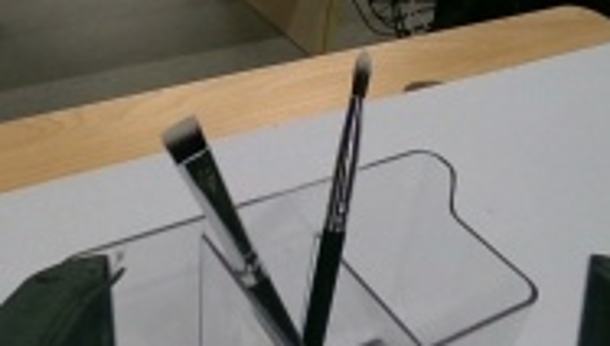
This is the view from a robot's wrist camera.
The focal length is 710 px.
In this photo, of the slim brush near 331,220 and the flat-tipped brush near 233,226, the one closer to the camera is the flat-tipped brush.
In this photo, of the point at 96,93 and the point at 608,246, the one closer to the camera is the point at 608,246.
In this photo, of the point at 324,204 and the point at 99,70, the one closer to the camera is the point at 324,204.
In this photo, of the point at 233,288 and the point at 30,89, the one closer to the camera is the point at 233,288.
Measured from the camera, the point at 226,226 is 7.3 inches away.
